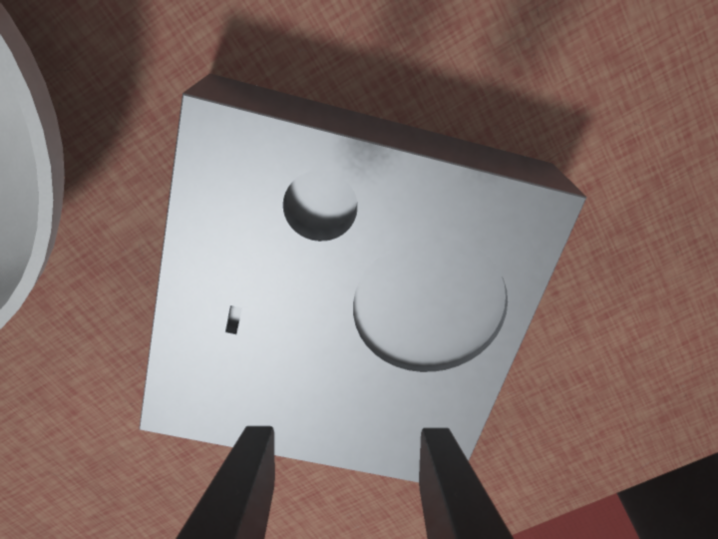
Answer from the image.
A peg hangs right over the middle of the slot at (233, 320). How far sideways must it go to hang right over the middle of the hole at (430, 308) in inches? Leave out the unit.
2.8

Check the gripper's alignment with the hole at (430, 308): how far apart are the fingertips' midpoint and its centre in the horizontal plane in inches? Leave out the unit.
1.2

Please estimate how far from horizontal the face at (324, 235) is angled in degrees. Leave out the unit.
90

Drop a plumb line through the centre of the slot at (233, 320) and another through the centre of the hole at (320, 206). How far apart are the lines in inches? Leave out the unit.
2.1

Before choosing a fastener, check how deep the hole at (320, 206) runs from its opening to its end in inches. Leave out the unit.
0.4

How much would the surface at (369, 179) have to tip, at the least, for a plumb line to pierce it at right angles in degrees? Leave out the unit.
0

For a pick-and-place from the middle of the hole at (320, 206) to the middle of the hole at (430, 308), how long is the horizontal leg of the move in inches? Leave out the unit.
2.1

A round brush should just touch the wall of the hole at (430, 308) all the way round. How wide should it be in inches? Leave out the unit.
2.2

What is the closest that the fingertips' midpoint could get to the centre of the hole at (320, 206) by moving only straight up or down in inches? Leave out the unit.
1.0

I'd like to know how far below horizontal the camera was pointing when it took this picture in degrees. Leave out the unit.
64

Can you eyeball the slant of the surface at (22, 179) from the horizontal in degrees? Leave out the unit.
43

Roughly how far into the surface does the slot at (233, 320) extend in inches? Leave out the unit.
0.2

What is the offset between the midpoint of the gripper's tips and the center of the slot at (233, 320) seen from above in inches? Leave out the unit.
1.8

